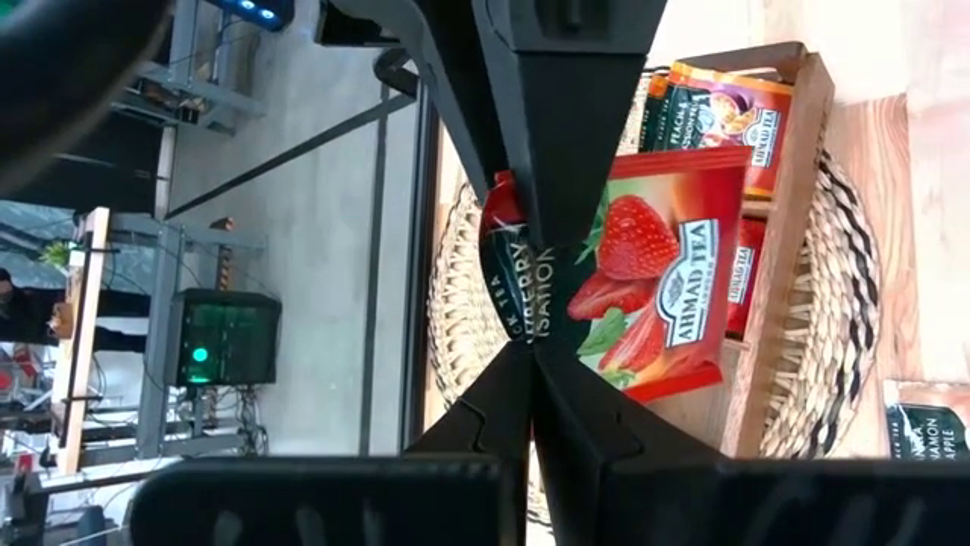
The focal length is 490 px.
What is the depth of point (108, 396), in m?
2.393
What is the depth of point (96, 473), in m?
2.573
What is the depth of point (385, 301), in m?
2.052
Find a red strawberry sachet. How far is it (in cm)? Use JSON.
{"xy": [622, 296], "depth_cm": 11.3}
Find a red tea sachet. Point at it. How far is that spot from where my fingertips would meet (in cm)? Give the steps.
Where the fingertips would meet: pixel (533, 363), depth ≈ 11.0 cm
Red tea sachet: pixel (749, 275), depth ≈ 27.4 cm
Ahead = object depth − fingertip depth = 27.4 − 11.0 = 16.4 cm
Right of the fingertips ≈ 13.6 cm
Down from the fingertips ≈ -2.0 cm
Straight-line distance = √(ahead² + right² + down²) = √(16.4² + 13.6² + (-2.0)²) = 21.4 cm
